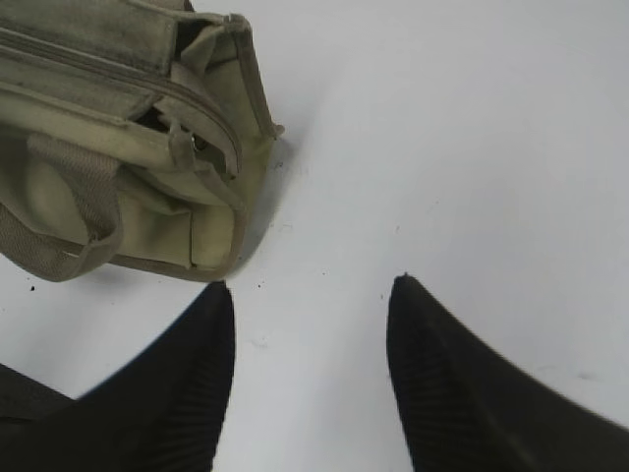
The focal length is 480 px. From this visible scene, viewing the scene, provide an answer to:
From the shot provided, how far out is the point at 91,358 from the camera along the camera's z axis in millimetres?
376

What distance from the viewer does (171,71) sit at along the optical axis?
26.8 centimetres

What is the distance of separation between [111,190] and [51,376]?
0.658ft

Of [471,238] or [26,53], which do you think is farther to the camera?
[471,238]

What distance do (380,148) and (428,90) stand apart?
0.079 meters

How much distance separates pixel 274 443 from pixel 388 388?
0.090m

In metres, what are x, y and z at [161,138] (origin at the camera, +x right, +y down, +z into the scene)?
(-0.076, -0.039, 0.238)

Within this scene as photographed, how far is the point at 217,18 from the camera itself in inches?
10.88

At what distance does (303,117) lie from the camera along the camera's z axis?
454mm

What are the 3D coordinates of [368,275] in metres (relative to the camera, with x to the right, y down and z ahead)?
(0.041, 0.046, 0.387)

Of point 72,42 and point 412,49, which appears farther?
point 412,49

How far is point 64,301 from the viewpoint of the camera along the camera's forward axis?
396mm

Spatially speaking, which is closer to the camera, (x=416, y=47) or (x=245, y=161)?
(x=245, y=161)

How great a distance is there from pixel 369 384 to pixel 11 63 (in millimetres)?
306

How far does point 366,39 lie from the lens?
0.487 metres

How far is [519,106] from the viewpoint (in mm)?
442

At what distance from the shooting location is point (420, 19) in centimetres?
49.3

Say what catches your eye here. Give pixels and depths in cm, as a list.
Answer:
- bag (118,107): 24.5 cm
